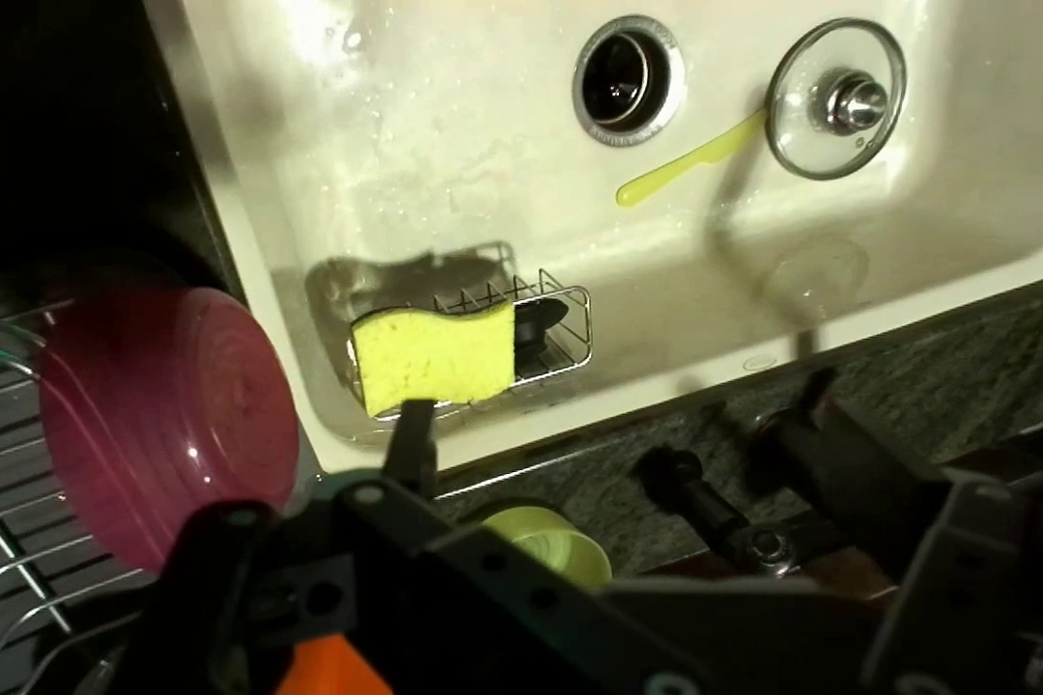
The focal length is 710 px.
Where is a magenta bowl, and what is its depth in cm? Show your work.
Position in the image: (166, 414)
Opposite edges: (53, 468), (276, 356)
Size in pixels = √((276 − 53)² + (468 − 356)²) = 250 px
Real size ≈ 9.2 cm
Distance = focal length × real size ÷ size in pixels = 710 × 9.2 ÷ 250 = 26.1 cm
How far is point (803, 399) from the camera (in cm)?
56.7
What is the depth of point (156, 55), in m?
0.337
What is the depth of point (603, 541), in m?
0.561
